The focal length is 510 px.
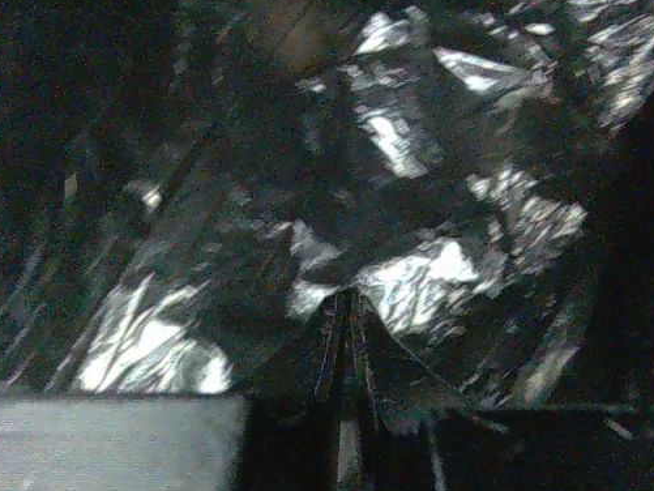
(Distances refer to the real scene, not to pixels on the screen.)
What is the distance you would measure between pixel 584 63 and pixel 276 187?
0.11 meters

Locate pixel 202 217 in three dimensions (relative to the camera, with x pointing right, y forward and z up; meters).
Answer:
(-0.035, 0.144, 0.008)

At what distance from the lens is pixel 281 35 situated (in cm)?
15.7

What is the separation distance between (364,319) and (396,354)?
26 millimetres

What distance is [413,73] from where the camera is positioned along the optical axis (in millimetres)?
158

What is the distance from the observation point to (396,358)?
0.10m

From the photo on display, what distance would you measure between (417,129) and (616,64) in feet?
0.24

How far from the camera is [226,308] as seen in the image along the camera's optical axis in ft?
0.45

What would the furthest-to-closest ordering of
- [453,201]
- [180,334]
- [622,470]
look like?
[453,201]
[180,334]
[622,470]

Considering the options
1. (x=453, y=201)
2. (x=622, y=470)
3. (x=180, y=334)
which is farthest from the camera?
(x=453, y=201)

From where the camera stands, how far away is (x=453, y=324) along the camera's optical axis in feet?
0.47

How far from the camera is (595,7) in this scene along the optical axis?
0.16 meters

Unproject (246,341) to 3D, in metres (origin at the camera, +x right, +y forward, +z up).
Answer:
(-0.021, 0.133, -0.025)

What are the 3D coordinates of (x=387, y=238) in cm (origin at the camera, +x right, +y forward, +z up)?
(1.8, 15.0, 0.2)

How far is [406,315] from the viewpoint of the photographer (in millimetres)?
143

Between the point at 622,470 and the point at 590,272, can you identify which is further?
the point at 590,272

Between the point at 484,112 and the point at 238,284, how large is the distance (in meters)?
0.09

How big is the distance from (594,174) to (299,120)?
9.3 centimetres

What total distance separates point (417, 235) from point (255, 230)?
0.05 m

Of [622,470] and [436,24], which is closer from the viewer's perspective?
[622,470]

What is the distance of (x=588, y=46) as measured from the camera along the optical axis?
6.45 inches

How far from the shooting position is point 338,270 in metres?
0.15
